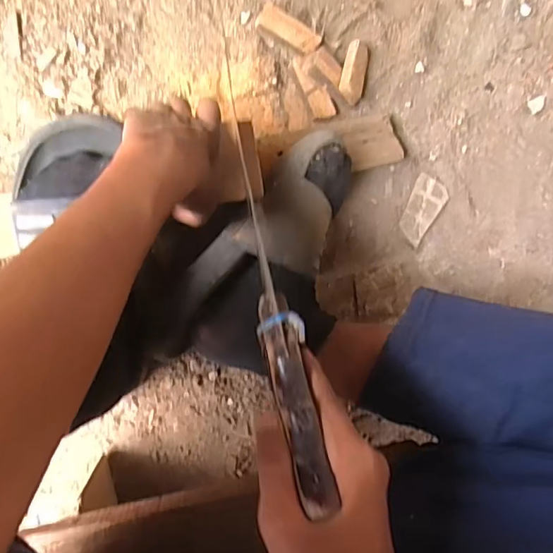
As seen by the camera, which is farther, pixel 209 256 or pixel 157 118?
pixel 209 256

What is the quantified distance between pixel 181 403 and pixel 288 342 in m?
0.25

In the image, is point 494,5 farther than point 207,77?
Yes

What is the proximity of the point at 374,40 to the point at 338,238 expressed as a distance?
22.7 cm

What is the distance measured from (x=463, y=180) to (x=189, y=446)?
425 mm

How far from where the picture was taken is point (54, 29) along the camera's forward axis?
0.50 metres

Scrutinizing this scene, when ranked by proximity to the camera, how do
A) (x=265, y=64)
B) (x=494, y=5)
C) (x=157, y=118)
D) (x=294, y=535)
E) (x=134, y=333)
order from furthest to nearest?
(x=494, y=5) > (x=265, y=64) > (x=134, y=333) > (x=157, y=118) > (x=294, y=535)

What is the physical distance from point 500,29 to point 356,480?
578mm

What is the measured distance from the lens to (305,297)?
1.509ft

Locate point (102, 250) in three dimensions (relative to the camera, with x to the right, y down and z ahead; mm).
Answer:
(-86, -13, 250)

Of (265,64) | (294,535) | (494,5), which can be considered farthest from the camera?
(494,5)

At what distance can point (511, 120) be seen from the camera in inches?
23.82

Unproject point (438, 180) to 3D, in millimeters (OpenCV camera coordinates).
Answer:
(186, -110, 582)

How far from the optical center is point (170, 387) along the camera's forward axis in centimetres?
51.9

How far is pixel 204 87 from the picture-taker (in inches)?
20.84

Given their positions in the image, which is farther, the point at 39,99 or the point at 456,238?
the point at 456,238

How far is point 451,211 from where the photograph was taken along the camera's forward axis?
588 millimetres

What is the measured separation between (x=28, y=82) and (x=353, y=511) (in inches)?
19.13

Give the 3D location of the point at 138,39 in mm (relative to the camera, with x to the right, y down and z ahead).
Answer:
(-141, -242, 516)

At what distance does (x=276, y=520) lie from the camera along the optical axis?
25.2cm

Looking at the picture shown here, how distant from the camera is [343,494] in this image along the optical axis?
0.26 m

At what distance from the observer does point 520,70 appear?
0.60 metres

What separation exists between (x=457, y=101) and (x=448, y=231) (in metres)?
0.15
